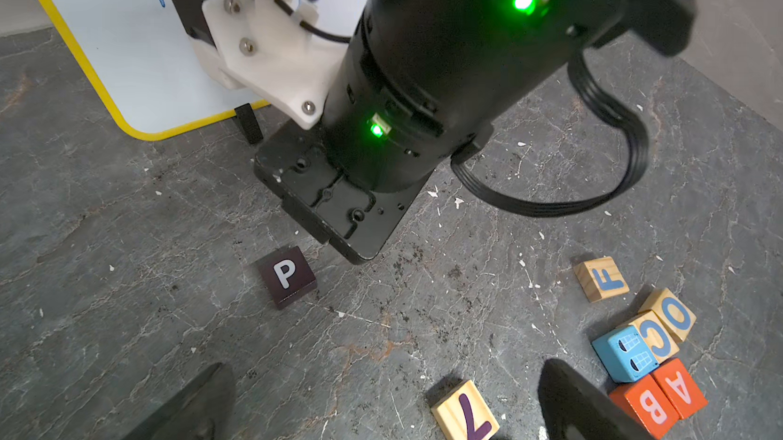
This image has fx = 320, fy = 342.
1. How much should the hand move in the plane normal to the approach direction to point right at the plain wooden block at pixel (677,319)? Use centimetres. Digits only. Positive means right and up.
23.3, -10.3
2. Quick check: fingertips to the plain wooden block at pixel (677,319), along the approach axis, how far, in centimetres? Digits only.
12.4
